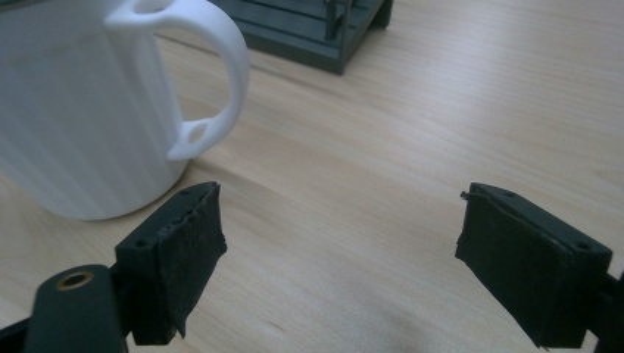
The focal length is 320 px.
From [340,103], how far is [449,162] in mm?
84

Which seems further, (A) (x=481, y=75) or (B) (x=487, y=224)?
(A) (x=481, y=75)

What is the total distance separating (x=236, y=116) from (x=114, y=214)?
0.080m

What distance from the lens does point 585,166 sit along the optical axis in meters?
0.190

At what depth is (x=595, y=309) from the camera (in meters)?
0.063

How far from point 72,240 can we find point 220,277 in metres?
0.079

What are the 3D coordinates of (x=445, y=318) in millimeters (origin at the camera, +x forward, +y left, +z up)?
(135, -57, -60)

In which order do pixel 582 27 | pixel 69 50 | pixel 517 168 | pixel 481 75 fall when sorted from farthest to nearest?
pixel 582 27 > pixel 481 75 > pixel 517 168 > pixel 69 50

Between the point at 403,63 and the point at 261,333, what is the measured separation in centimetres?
22.5

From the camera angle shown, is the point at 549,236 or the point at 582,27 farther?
the point at 582,27

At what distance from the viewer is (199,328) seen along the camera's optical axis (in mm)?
132

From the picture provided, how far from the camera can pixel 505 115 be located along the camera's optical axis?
0.721 ft

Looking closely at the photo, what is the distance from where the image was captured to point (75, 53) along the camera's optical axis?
107 millimetres

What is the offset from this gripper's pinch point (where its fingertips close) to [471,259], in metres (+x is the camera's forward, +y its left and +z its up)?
(-0.022, -0.037, -0.015)

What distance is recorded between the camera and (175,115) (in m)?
0.162

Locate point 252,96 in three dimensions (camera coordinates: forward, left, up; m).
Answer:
(0.234, 0.043, 0.059)

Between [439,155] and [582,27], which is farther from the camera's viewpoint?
[582,27]

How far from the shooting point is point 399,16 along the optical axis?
1.038 ft

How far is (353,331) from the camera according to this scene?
131 mm

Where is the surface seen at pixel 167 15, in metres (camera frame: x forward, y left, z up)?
(0.112, 0.051, 0.057)

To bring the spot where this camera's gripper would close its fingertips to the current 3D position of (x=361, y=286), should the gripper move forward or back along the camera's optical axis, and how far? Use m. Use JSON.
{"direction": "forward", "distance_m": 0.031}

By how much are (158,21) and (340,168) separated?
0.381ft

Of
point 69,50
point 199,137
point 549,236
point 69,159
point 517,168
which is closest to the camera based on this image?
point 549,236

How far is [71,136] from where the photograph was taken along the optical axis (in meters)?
0.123

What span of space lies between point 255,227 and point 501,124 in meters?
0.175

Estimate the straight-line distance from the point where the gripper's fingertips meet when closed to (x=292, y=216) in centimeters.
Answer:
5.9

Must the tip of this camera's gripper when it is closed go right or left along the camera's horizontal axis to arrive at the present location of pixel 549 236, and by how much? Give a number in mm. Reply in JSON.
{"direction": "right", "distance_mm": 41}
